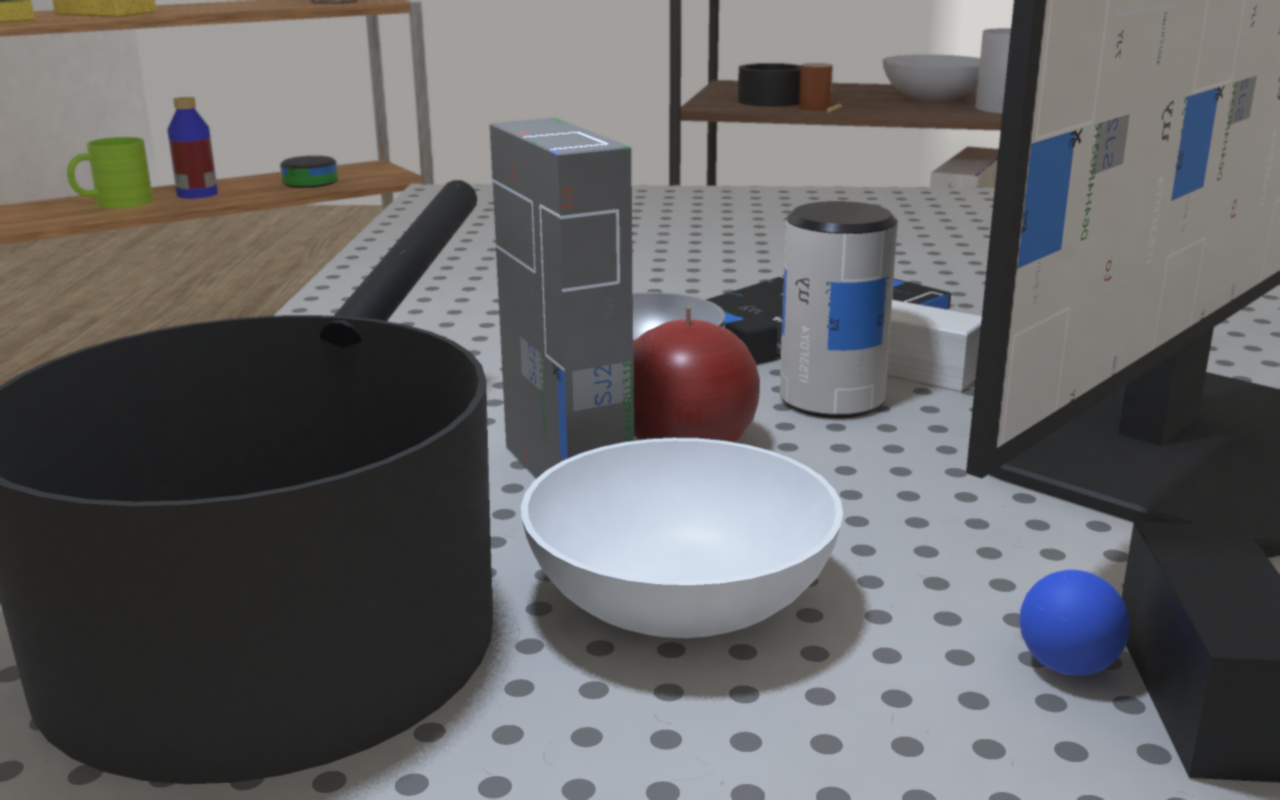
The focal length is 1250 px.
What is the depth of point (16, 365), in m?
3.520
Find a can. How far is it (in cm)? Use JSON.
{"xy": [837, 307], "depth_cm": 73.6}
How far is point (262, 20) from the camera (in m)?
1.754
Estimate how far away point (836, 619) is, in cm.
55.6
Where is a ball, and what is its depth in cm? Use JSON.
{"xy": [1074, 622], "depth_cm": 49.3}
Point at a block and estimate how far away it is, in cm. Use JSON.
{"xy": [933, 346], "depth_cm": 80.6}
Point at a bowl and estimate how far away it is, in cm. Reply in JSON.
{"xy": [681, 533], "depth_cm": 61.2}
